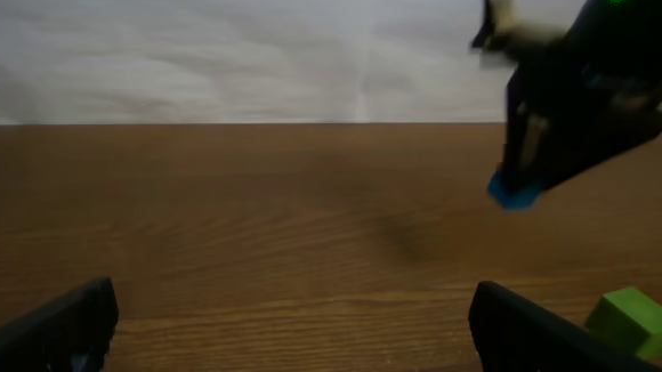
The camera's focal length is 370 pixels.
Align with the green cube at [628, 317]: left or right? right
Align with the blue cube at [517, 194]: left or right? right
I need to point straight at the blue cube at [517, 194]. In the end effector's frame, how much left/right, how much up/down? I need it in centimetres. 15.8 centimetres right and 6.4 centimetres down
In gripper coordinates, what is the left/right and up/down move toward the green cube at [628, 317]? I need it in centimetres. 19.2 centimetres right and 9.9 centimetres down
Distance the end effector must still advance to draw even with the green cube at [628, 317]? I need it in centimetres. approx. 9.4 centimetres
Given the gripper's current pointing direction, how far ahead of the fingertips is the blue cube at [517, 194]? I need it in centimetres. approx. 17.3 centimetres
